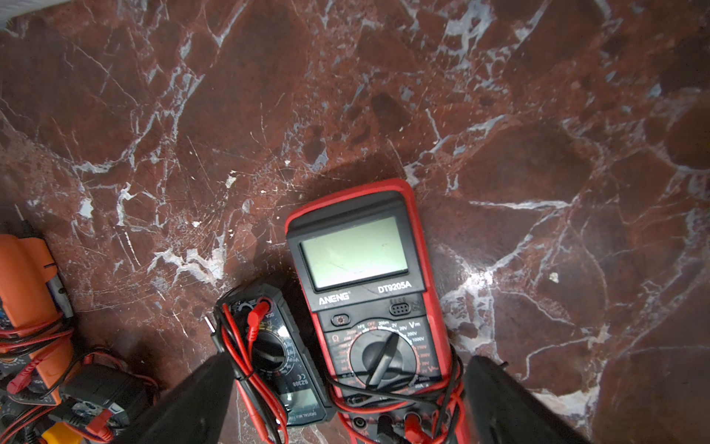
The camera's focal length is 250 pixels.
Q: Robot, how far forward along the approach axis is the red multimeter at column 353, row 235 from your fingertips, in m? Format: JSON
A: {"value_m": 0.073}
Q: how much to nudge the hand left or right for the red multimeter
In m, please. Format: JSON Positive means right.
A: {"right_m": 0.003}
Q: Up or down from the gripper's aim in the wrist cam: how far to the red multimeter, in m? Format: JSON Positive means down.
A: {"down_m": -0.013}
